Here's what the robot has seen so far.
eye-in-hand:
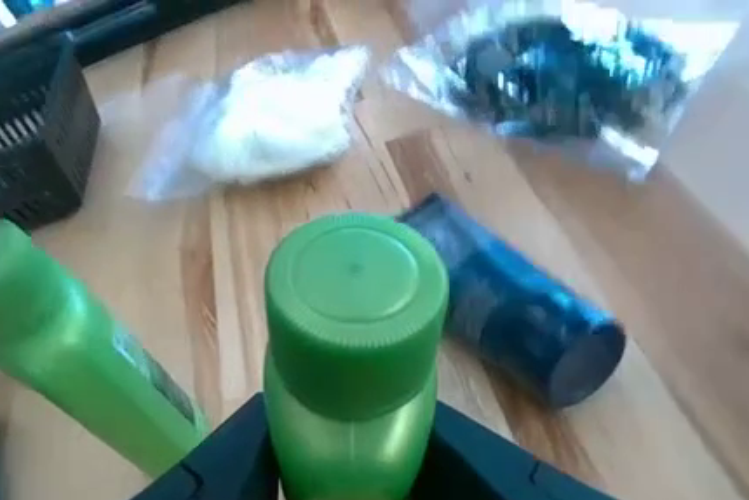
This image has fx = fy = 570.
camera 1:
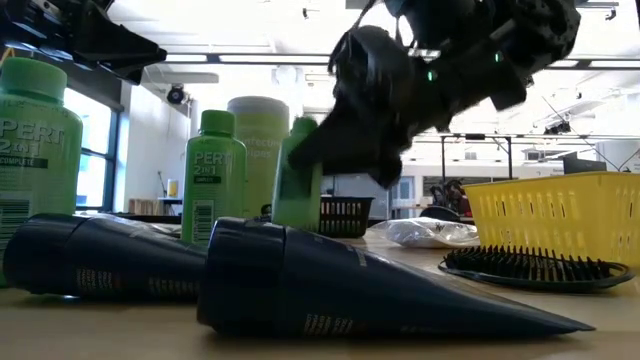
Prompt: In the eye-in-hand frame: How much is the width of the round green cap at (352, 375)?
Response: 20 millimetres

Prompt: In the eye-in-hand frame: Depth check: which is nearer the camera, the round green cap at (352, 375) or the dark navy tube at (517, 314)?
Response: the round green cap

